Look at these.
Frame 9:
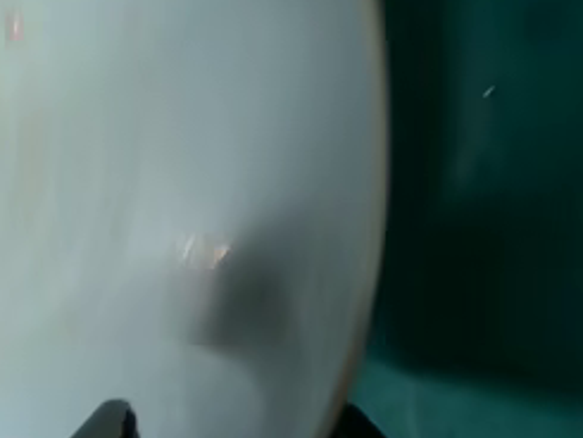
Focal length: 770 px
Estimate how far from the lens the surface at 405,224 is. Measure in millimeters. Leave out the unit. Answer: 107
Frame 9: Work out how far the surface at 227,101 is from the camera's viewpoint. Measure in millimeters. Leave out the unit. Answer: 98
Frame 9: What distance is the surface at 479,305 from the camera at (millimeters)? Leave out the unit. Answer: 107
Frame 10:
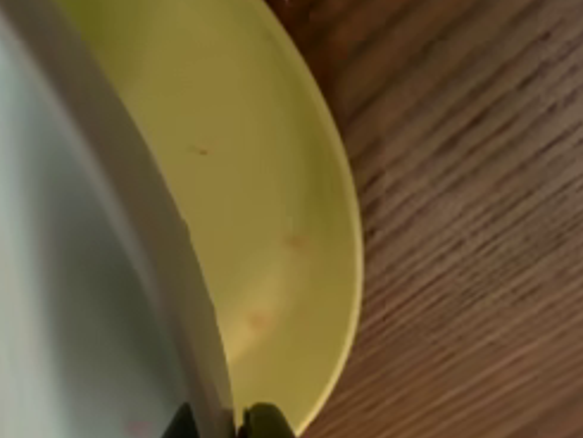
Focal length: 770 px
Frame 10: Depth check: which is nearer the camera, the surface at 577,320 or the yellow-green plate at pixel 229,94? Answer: yellow-green plate at pixel 229,94
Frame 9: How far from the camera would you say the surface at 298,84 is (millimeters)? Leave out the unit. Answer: 96
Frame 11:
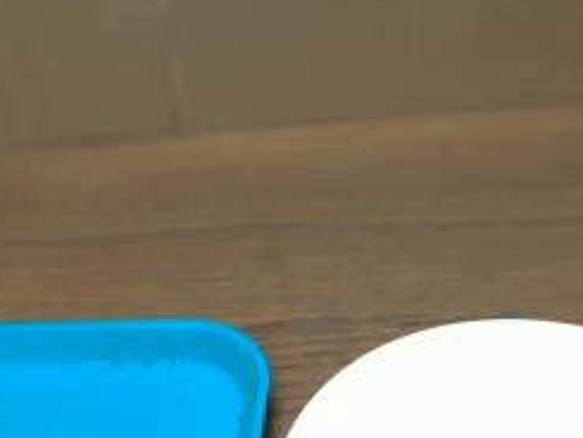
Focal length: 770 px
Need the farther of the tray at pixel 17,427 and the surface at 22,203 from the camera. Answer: surface at 22,203
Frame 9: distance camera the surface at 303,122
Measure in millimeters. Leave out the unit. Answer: 98
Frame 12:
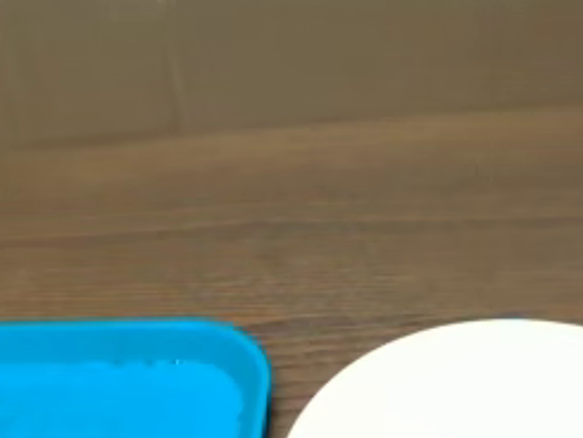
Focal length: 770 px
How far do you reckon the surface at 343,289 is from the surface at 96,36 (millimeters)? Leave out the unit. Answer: 318
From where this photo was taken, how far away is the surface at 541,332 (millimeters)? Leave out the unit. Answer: 333
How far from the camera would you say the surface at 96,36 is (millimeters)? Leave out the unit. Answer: 604
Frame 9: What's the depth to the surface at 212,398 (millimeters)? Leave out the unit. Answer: 109
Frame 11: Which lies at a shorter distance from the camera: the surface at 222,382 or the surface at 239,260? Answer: surface at 222,382
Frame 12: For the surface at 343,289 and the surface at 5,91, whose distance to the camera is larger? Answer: surface at 5,91
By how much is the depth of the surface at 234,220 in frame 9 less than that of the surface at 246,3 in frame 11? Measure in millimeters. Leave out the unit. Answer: 479
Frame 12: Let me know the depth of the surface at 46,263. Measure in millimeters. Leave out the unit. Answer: 484
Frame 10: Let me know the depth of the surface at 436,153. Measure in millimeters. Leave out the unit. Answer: 147
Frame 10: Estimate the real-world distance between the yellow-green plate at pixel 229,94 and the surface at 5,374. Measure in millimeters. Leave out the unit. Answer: 59
